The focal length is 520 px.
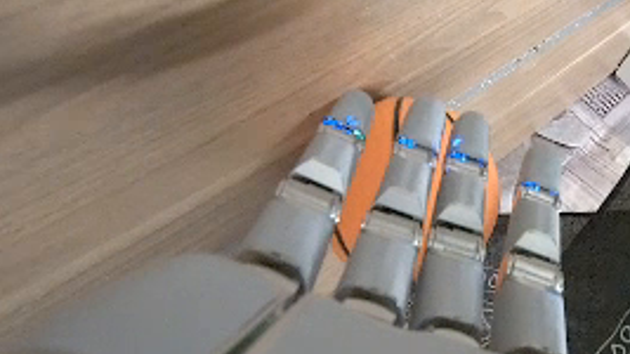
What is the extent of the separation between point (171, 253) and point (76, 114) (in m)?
0.124

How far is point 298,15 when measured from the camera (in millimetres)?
242

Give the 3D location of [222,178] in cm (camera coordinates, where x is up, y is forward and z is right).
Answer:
(-0.1, 30.0, -4.2)

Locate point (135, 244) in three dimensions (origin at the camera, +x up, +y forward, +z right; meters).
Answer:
(-0.032, 0.295, -0.082)

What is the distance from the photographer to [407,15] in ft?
0.967

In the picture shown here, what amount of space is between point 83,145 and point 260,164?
103mm

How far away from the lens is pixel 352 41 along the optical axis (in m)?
0.282

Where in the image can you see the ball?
(376, 161)

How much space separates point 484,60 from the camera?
41.8cm

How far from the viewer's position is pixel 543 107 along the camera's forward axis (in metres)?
0.680

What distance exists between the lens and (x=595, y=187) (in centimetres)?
71.3

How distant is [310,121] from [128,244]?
0.347 ft

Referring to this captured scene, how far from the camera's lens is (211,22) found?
0.217 meters

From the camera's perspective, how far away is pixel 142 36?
0.205m
